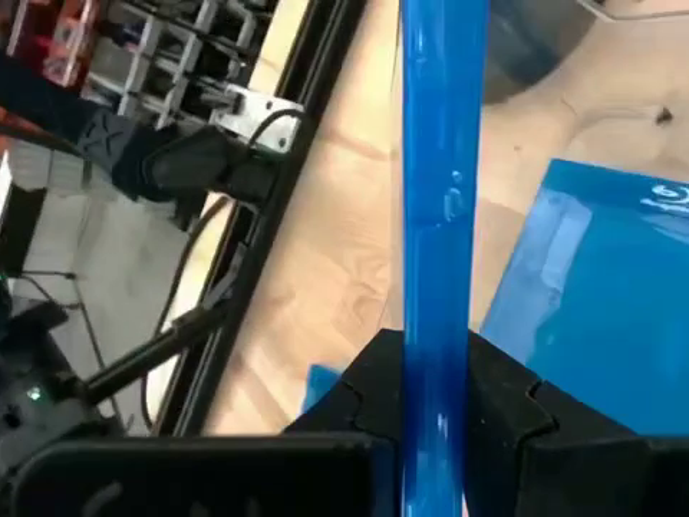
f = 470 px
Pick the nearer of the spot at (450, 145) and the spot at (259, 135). the spot at (450, 145)
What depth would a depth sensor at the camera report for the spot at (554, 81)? 0.275 meters
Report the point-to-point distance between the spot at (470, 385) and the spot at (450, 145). 0.040 meters
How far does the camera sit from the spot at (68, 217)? 4.054 meters
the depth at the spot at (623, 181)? 0.217 meters
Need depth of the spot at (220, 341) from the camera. 0.492 meters
